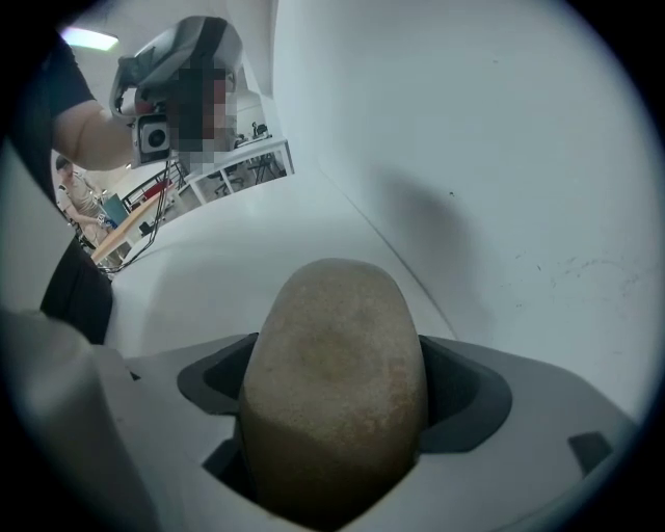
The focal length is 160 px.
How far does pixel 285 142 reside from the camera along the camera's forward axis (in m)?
1.231

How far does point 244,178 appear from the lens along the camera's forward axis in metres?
3.025

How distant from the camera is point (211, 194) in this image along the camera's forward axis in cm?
287.2

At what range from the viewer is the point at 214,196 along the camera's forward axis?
283.3 cm

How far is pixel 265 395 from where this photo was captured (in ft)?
0.184

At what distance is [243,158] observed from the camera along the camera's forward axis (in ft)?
3.686

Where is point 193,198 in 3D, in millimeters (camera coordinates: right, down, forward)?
(-3269, -1539, 2816)

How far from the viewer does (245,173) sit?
2992 millimetres

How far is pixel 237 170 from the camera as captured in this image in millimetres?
2909

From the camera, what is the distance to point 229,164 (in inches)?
43.26
